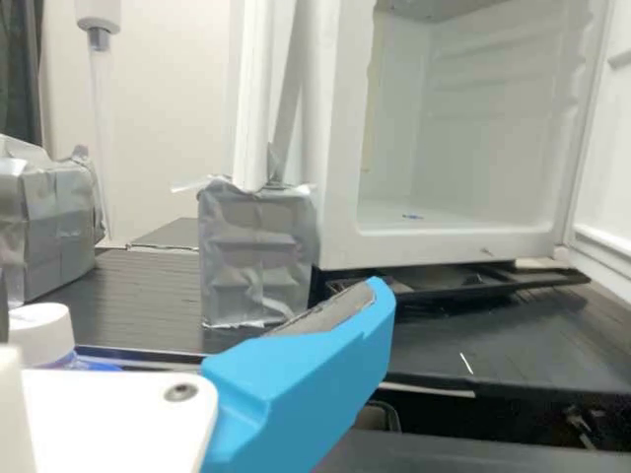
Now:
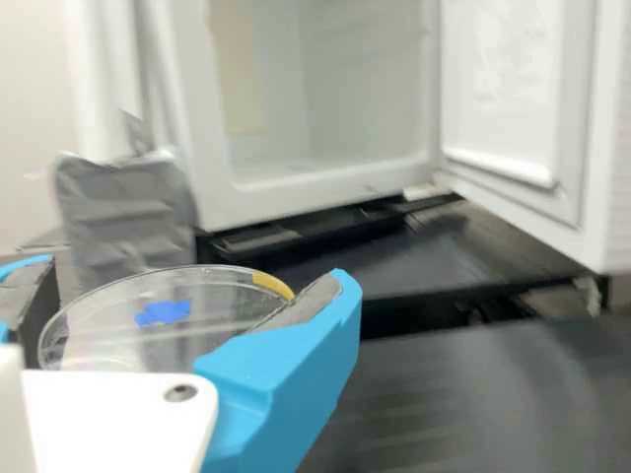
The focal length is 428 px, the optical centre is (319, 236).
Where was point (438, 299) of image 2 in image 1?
[576, 401]
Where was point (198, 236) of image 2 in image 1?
[314, 274]
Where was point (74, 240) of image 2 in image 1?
[206, 260]
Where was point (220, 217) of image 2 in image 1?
[337, 257]
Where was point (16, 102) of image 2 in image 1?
[141, 106]
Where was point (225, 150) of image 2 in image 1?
[355, 193]
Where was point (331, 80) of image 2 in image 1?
[451, 132]
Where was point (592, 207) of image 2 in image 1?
out of view
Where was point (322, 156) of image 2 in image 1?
[426, 204]
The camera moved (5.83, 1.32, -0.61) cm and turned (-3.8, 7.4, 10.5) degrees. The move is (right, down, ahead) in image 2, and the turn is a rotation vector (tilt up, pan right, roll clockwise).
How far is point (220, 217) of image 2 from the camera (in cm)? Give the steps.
Same point in image 1: (337, 257)
Lens distortion: small
Without the rotation = (337, 257) rotated by (3.8, -7.4, -10.5) degrees = (283, 230)
Disparity in x = 283 - 220 = 63 px
Pixels from centre = 283 - 319 = -36 px
Depth = (focal length * move right - pixels from centre * move ahead) / disparity = (428 * 5.83 - (-36) * (-0.61)) / 63 = (2495.24 - 21.96) / 63 = 2473.28 / 63 = 39.3 cm
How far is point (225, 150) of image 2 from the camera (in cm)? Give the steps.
Same point in image 1: (355, 193)
Lens distortion: small
Without the rotation = (355, 193) rotated by (3.8, -7.4, -10.5) degrees = (289, 163)
Disparity in x = 289 - 225 = 64 px
Pixels from centre = 289 - 319 = -30 px
Depth = (focal length * move right - pixels from centre * move ahead) / disparity = (428 * 5.83 - (-30) * (-0.61)) / 64 = (2495.24 - 18.3) / 64 = 2476.94 / 64 = 38.7 cm
